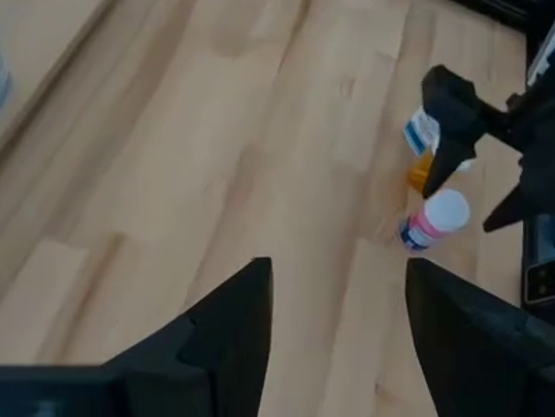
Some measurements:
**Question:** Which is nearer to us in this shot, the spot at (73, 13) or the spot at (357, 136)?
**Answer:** In this photo, of the spot at (73, 13) and the spot at (357, 136), the one closer to the camera is the spot at (73, 13).

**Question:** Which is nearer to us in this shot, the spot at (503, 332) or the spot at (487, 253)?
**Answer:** In this photo, of the spot at (503, 332) and the spot at (487, 253), the one closer to the camera is the spot at (503, 332).

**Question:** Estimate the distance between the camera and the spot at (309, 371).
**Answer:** The spot at (309, 371) is at a depth of 40.3 centimeters.

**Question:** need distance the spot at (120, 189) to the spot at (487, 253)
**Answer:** In the real scene, the spot at (120, 189) and the spot at (487, 253) are separated by 39.5 centimeters, point to point.

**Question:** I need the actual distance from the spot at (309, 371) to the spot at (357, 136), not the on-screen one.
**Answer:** Between the spot at (309, 371) and the spot at (357, 136), the distance is 26.6 centimeters.

